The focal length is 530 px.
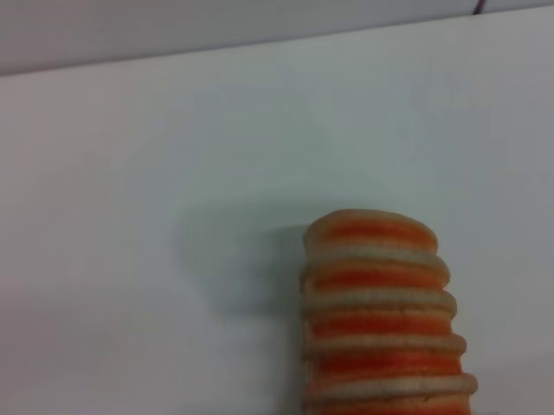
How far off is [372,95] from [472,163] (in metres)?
0.064

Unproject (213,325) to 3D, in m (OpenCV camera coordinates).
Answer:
(-0.025, 0.050, 0.229)

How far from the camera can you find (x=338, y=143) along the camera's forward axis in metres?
0.274

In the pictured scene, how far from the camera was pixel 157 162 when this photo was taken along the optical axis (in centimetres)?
26.6

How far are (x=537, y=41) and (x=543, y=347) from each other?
0.598ft

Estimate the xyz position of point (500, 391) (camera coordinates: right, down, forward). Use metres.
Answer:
(0.094, 0.074, 0.218)

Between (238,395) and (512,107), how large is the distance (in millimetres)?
206

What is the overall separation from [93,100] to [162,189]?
68mm

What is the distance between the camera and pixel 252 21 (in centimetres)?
29.1

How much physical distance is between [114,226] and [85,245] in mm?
16

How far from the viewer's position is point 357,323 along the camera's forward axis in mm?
187

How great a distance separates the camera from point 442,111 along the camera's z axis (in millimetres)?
285

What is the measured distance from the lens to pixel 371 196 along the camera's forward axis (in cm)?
26.0

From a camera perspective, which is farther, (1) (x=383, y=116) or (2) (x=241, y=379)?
(1) (x=383, y=116)

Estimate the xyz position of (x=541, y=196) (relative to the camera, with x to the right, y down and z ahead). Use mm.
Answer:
(132, -6, 261)

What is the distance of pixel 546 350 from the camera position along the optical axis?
0.226 metres

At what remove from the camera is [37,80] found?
0.948 feet

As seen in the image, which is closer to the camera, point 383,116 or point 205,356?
point 205,356

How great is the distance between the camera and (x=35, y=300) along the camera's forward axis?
0.233 m

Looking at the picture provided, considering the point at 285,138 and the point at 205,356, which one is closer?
the point at 205,356

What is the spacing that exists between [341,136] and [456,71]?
0.264ft
